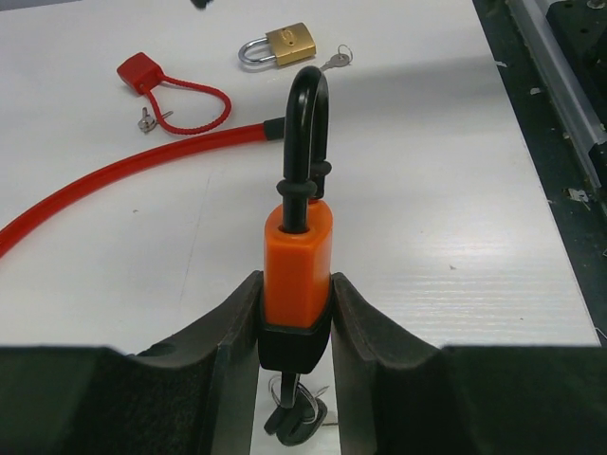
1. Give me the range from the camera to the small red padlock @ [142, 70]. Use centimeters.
35.4
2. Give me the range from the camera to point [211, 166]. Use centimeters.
29.7
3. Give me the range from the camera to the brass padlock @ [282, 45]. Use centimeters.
35.0
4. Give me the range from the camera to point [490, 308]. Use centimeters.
20.8
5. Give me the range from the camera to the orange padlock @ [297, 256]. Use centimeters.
9.5
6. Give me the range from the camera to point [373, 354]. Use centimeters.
7.0
